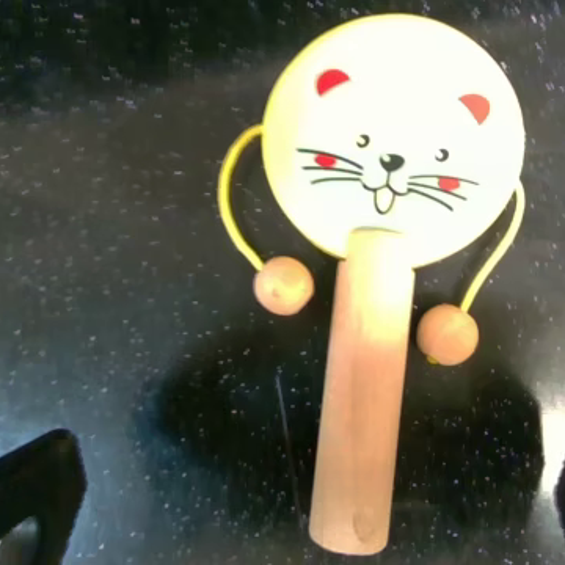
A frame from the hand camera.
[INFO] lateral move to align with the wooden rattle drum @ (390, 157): right: 13 mm
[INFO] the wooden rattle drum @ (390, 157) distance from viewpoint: 99 mm
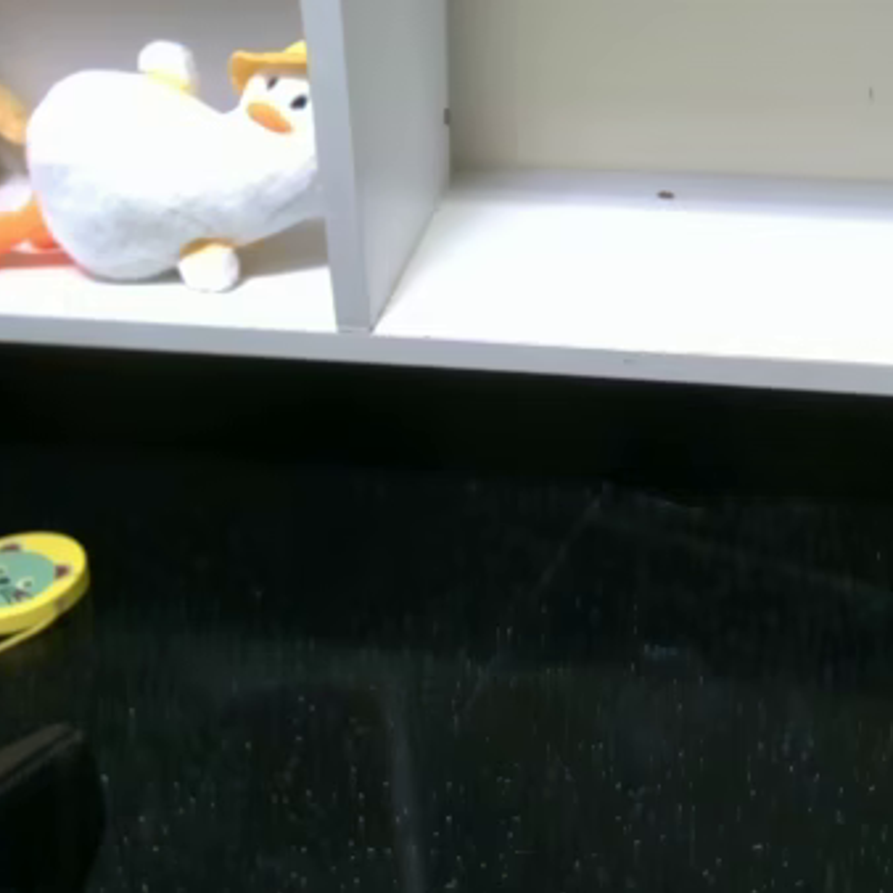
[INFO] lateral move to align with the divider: left: 54 mm
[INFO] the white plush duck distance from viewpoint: 307 mm
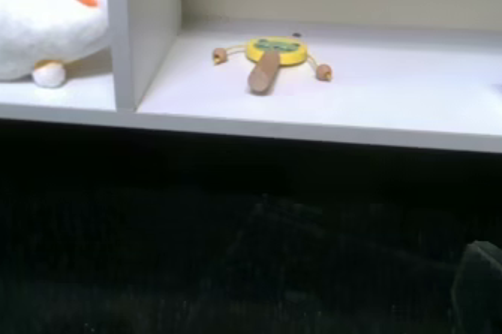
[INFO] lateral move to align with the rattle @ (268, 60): right: 29 mm
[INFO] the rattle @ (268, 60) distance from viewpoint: 378 mm
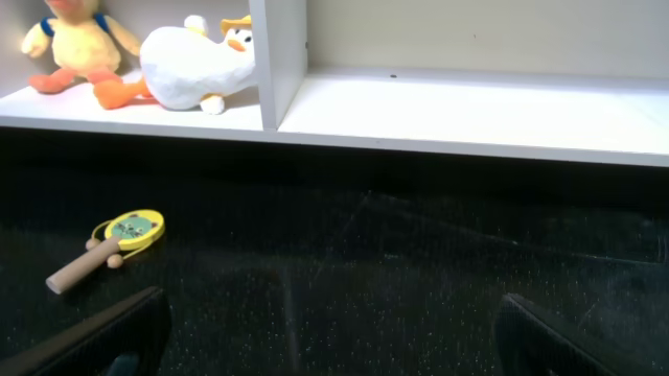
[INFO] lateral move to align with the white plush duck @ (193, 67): left: 130 mm
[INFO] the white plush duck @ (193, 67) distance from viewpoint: 307 mm
